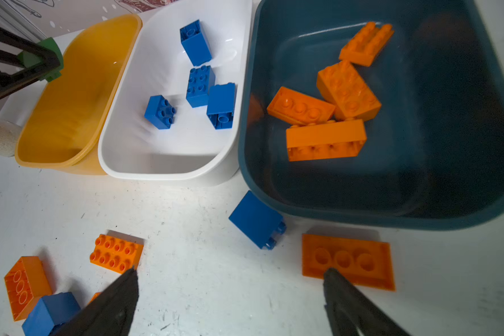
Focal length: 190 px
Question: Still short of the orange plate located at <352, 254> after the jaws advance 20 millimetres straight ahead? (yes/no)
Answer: yes

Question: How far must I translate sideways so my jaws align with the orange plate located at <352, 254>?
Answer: right 100 millimetres

